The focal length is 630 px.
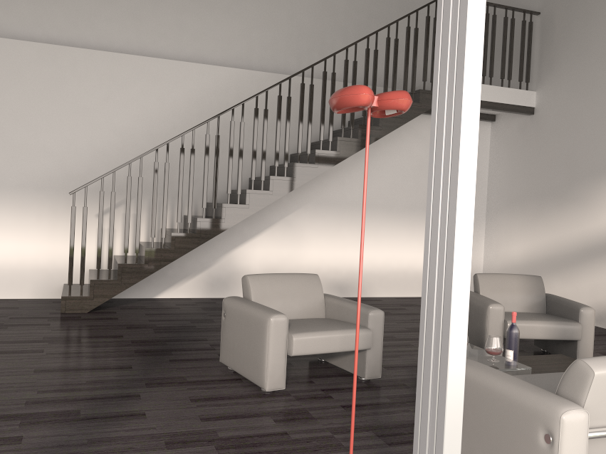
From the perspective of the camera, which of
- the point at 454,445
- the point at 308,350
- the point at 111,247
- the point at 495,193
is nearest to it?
the point at 454,445

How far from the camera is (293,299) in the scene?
16.1 ft

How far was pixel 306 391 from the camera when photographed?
4.32 metres

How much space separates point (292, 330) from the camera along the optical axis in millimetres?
4283

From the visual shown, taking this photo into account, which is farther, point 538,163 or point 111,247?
point 538,163

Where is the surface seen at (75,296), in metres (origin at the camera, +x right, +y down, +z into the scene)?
(-2.40, 0.73, 6.78)

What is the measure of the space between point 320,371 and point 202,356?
996 millimetres

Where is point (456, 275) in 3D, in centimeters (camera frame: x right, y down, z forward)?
(40, 13, 163)

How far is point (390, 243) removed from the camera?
9073 millimetres

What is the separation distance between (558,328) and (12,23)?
7489mm

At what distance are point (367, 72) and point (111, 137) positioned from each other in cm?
323

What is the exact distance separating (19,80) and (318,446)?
600 centimetres

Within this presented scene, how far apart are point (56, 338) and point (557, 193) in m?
6.19

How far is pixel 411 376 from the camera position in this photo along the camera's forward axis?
4.82m

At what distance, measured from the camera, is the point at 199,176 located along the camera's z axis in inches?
321

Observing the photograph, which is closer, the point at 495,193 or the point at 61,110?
the point at 61,110

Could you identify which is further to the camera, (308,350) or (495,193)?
(495,193)

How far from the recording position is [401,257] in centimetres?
914

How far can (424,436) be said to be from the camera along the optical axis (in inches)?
68.1

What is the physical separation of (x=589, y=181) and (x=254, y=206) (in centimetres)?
409

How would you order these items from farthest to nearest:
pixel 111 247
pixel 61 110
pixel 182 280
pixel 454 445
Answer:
1. pixel 182 280
2. pixel 61 110
3. pixel 111 247
4. pixel 454 445

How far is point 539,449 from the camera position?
2.46 meters

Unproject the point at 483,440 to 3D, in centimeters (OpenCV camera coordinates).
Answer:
(81, 95, 281)
